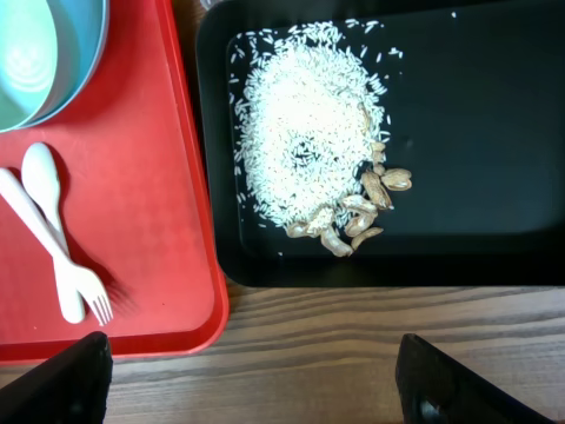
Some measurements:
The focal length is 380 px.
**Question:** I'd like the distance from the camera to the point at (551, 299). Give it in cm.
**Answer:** Approximately 29.2 cm.

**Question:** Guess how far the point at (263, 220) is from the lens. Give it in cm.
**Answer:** Approximately 29.4 cm.

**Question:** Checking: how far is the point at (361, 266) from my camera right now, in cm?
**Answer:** Approximately 28.6 cm.

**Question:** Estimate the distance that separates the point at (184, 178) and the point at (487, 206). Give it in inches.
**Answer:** Approximately 8.7 in.

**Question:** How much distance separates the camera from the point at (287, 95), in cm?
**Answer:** Approximately 26.4 cm.

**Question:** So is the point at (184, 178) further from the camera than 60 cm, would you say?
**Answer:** No.

